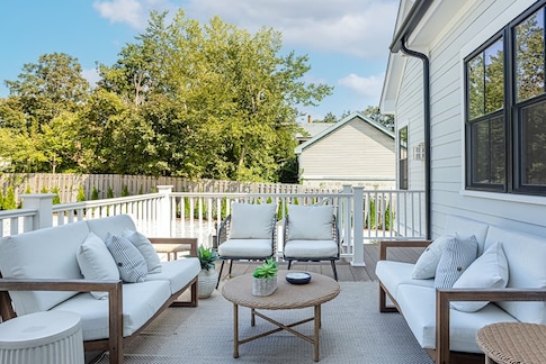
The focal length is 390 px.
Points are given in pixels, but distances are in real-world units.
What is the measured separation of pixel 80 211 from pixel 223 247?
1745 millimetres

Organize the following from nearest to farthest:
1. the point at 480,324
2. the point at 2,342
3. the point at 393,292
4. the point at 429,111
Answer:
the point at 2,342, the point at 480,324, the point at 393,292, the point at 429,111

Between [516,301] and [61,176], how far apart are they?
1619cm

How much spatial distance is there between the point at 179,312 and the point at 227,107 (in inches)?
473

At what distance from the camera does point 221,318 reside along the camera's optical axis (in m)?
3.61

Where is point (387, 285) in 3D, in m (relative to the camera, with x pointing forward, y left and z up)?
(3.35, -0.95, -0.87)

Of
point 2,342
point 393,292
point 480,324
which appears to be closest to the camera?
point 2,342

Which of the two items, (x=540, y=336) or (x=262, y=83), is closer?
(x=540, y=336)

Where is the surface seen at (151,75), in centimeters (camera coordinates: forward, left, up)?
(1671, 526, 458)

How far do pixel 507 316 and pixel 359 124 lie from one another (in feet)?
51.7

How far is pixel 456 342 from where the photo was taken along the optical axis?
85.9 inches

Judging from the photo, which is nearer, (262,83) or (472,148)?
(472,148)

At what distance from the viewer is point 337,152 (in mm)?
17430

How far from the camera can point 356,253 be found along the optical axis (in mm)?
5757

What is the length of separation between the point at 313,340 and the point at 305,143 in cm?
1480

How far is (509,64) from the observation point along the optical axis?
357 centimetres

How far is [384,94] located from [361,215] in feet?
14.3

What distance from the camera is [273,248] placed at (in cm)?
503

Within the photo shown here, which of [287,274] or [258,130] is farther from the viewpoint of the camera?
[258,130]

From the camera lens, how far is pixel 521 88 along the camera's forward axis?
341 cm

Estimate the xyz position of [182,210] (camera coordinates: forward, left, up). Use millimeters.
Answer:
(6293, 1472, -468)

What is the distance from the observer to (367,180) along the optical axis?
56.3 ft

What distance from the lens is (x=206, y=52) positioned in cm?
1513
